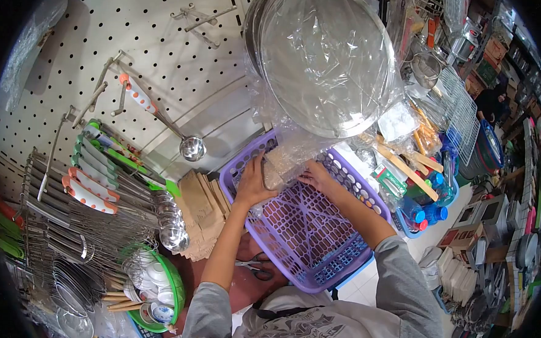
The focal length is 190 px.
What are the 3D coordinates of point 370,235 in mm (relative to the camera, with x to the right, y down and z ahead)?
(229, 153, 369)

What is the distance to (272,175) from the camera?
56.6 centimetres

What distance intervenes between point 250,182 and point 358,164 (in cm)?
36.4

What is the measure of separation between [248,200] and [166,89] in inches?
12.76

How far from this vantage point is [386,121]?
562 mm

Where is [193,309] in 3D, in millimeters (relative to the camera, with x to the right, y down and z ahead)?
(-149, 267, 262)

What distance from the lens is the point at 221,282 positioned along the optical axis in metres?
0.347

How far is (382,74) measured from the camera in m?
0.296

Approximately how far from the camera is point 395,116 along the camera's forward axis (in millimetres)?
570

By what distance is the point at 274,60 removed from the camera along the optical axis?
239mm

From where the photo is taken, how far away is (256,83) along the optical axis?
0.900ft

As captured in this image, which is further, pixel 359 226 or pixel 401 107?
pixel 401 107

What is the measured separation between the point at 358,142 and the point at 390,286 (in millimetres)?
492

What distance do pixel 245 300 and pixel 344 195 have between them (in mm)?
465

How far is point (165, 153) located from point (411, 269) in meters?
0.613

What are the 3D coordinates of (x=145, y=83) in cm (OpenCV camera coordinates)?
(-20.1, -13.8, 23.1)

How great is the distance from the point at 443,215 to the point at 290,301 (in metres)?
0.620

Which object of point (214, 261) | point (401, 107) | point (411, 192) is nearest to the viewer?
point (214, 261)

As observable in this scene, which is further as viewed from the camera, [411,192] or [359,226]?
[411,192]

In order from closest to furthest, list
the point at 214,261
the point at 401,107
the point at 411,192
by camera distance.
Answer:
the point at 214,261
the point at 401,107
the point at 411,192

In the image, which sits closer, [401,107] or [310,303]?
[310,303]

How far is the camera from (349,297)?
104.1cm

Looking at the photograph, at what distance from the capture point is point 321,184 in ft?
1.628
